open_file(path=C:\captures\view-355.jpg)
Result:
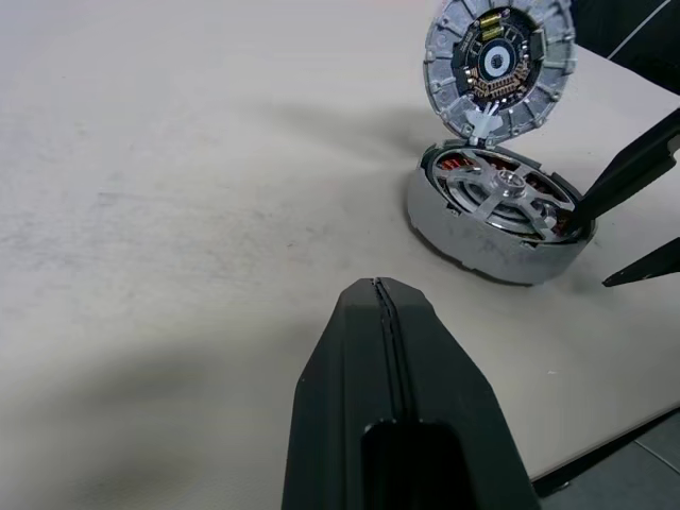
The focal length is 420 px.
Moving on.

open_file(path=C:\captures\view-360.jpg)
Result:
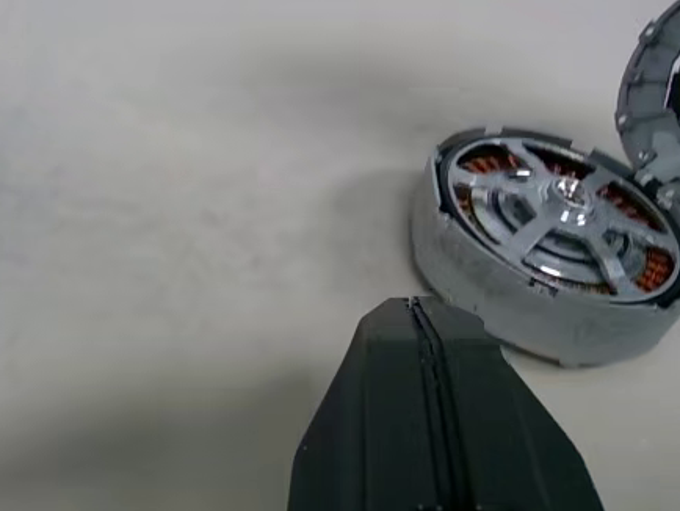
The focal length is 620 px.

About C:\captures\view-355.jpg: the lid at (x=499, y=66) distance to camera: 0.218 meters
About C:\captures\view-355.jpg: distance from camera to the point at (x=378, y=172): 0.240 meters
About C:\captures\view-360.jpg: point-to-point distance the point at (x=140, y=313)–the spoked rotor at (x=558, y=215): 0.124 meters
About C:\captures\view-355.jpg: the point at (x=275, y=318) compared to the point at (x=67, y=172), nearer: the point at (x=275, y=318)
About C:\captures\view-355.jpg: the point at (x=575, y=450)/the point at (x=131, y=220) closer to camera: the point at (x=575, y=450)
